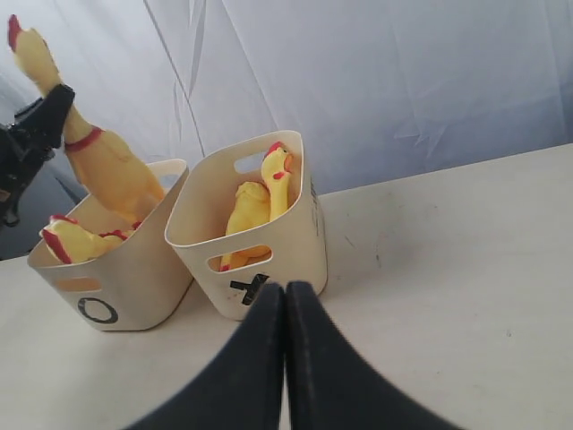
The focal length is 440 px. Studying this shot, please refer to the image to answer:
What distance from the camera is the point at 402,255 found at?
0.575m

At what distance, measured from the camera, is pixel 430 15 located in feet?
2.257

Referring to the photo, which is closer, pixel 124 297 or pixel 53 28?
pixel 124 297

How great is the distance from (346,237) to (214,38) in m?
0.422

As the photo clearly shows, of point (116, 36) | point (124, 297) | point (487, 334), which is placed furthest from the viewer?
point (116, 36)

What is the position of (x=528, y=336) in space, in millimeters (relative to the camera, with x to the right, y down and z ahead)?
(233, 133, 425)

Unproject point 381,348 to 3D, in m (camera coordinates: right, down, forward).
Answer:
(0.103, 0.160, 0.470)

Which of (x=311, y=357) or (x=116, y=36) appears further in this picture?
(x=116, y=36)

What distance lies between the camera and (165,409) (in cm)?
6.3

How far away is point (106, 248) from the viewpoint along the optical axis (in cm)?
54.2

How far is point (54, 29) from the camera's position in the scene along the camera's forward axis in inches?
32.80

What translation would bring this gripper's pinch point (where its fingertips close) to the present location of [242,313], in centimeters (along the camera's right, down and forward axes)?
(-5.6, 11.3, 43.8)

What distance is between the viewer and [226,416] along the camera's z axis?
0.061 metres

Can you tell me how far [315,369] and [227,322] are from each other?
53.0 centimetres

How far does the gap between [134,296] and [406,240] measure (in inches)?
14.53

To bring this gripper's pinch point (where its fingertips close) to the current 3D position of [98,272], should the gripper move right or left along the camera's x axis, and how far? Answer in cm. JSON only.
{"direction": "left", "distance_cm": 23.2}

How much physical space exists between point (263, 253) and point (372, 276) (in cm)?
14.1

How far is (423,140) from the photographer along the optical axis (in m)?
0.818

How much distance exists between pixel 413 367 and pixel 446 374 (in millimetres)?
32

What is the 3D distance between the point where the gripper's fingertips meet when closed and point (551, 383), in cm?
37.0

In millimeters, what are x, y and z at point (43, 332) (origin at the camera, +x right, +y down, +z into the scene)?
(-385, 217, 710)

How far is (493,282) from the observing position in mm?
491

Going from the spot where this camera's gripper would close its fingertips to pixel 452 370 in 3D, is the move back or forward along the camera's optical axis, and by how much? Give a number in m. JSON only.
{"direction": "forward", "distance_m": 0.303}

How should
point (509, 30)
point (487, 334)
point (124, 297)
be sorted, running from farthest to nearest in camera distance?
point (509, 30)
point (124, 297)
point (487, 334)

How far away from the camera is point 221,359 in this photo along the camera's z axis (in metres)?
0.079

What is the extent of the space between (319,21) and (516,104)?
0.357 meters

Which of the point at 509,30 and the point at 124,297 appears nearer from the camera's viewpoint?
the point at 124,297
